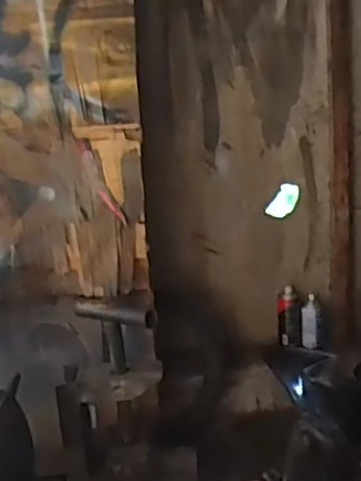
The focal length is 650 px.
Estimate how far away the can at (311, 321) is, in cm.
196.4
